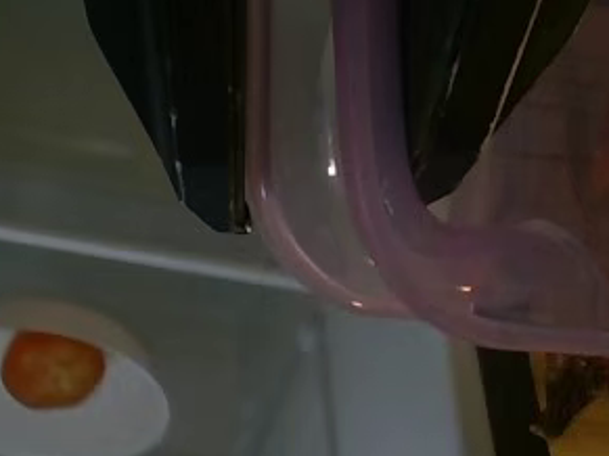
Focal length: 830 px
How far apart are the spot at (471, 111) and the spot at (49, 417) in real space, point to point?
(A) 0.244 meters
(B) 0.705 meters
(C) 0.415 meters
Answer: (C)
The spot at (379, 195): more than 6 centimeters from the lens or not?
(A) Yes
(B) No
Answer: (A)
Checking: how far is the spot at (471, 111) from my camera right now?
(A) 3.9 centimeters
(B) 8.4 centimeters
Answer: (B)
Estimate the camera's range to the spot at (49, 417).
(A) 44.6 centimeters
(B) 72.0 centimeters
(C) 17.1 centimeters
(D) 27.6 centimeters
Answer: (A)
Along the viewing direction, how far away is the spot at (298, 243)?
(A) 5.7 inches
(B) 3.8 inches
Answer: (B)
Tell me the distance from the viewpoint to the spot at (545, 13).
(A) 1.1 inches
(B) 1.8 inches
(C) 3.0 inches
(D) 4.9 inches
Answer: (C)
